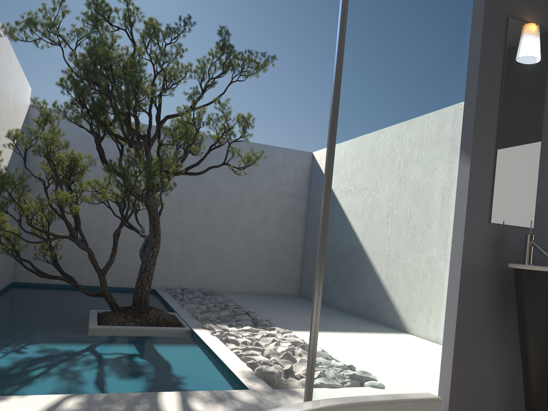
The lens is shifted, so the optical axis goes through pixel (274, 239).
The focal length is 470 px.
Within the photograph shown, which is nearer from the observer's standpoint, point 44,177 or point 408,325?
point 408,325

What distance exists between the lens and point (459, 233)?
287cm

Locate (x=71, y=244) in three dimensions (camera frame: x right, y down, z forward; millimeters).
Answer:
(-3235, 80, 7580)

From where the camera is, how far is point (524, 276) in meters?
2.56

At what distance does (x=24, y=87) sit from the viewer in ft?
22.1

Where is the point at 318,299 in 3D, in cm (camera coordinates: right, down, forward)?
(25, 33, 262)

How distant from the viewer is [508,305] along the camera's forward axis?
2.98m

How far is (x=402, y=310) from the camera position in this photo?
283 cm

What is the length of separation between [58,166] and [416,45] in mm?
3677

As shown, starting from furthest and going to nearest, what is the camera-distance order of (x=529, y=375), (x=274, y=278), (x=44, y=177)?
(x=274, y=278) > (x=44, y=177) > (x=529, y=375)

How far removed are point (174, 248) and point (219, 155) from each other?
1.82 m

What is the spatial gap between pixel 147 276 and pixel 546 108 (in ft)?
12.8

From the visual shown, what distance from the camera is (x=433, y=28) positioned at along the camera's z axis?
286cm

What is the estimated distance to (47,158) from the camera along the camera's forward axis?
168 inches

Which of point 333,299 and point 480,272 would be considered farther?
point 480,272

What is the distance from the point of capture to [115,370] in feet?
11.2

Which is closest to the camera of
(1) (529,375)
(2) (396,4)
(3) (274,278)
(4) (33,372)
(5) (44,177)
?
(1) (529,375)

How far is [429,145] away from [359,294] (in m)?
1.01

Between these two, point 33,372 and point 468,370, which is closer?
point 468,370

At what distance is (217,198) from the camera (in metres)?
8.40

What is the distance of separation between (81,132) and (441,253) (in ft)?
21.2

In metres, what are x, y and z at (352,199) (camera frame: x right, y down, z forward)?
(0.45, -0.23, 2.70)

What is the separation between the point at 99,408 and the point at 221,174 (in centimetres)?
623
